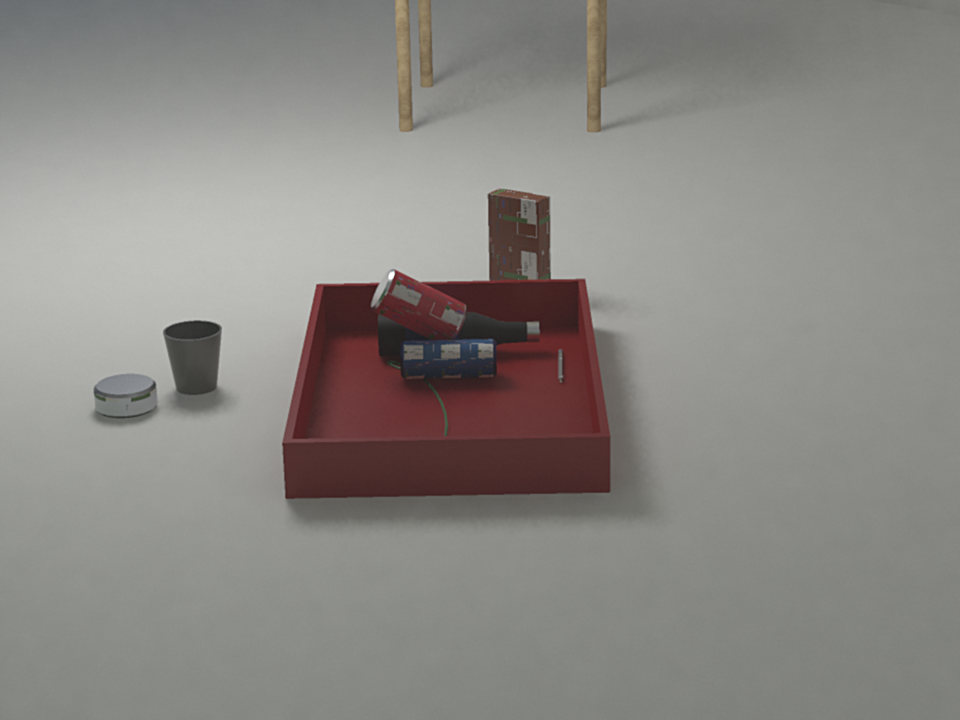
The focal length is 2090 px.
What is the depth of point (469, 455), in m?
2.549
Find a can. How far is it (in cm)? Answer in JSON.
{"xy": [418, 306], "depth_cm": 290.5}
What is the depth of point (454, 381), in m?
2.918
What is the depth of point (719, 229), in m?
3.564
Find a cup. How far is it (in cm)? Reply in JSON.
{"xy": [194, 355], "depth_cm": 286.7}
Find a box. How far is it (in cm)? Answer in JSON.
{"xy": [519, 235], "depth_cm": 321.5}
